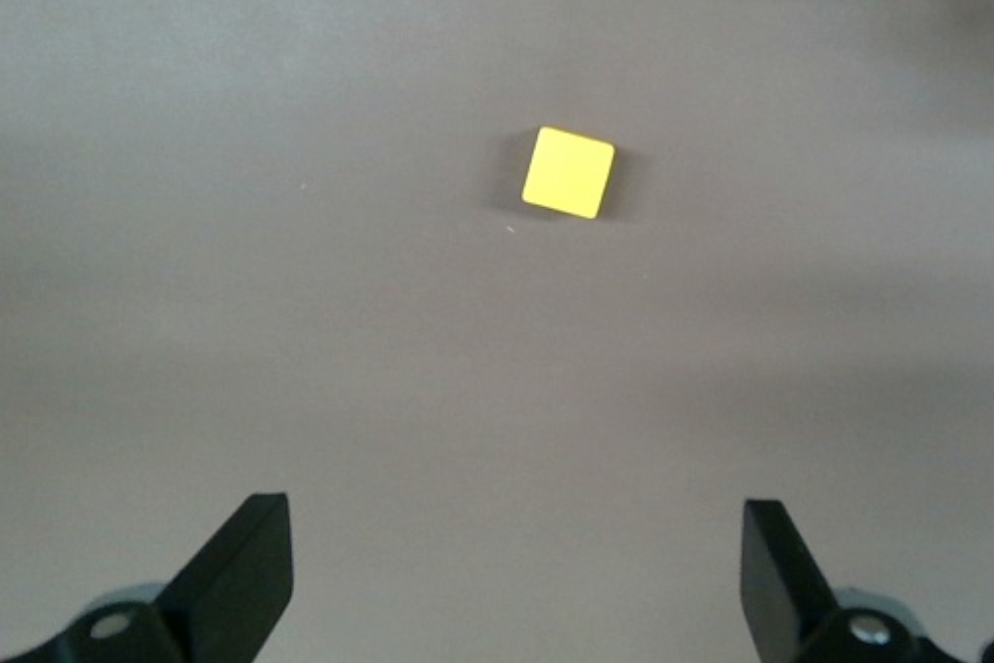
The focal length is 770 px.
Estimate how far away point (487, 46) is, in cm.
53.0
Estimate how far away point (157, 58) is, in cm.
53.0
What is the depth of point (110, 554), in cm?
59.1
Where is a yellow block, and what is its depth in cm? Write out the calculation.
Position in the image: (566, 177)
Opposite edges: (530, 162), (605, 183)
Size in the image = sqrt((605 - 530)**2 + (183 - 162)**2) = 78 px
Physical size ~ 5.0 cm
Distance from the camera = focal length * physical size / size in the image = 770 * 5.0 / 78 = 49.4 cm
